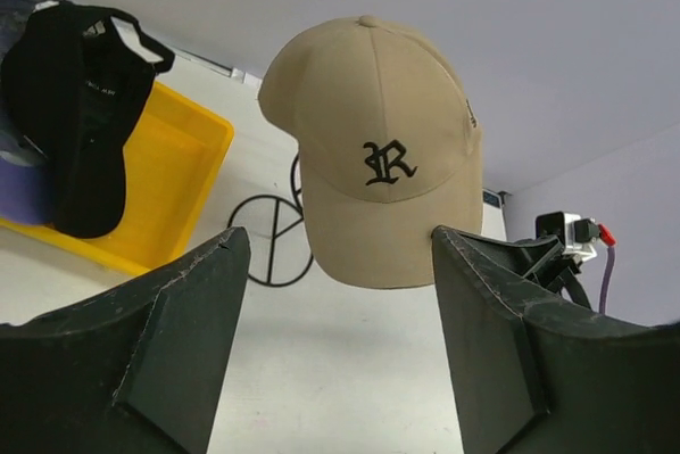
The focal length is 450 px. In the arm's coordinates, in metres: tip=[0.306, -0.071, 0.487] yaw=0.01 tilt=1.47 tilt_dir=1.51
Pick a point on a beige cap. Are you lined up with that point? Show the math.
Beige cap: at (372, 104)
Where the gripper would land if lowered straight down: (82, 391)
Error right in the image ≈ 0.086 m
Error up in the image ≈ 0.171 m
Image right, in the arm's axes = (cos(yaw), sin(yaw)) = (cos(0.01), sin(0.01)) = (1.000, 0.010)
Image up, in the arm's axes = (-sin(yaw), cos(yaw)) = (-0.010, 1.000)
Move = error right × image right + error up × image up = 0.086 × (1.000, 0.010) + 0.171 × (-0.010, 1.000) = (0.084, 0.172) m
Target = tip + move = (0.306, -0.071) + (0.084, 0.172) = (0.390, 0.101) m
Distance to move = √(0.084² + 0.172²) = 0.191 m
Lined up (within 0.02 m)? 0.191 ≥ 0.02, so no
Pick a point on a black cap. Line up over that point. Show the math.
Black cap: at (76, 88)
Where the gripper would land if lowered straight down: (82, 391)
Error right in the image ≈ -0.108 m
Error up in the image ≈ 0.245 m
Image right, in the arm's axes = (cos(yaw), sin(yaw)) = (cos(0.01), sin(0.01)) = (1.000, 0.010)
Image up, in the arm's axes = (-sin(yaw), cos(yaw)) = (-0.010, 1.000)
Move = error right × image right + error up × image up = -0.108 × (1.000, 0.010) + 0.245 × (-0.010, 1.000) = (-0.110, 0.244) m
Target = tip + move = (0.306, -0.071) + (-0.110, 0.244) = (0.196, 0.173) m
Distance to move = √((-0.110)² + 0.244²) = 0.268 m
Lined up to begin with (within 0.02 m)? 0.268 ≥ 0.02, so no
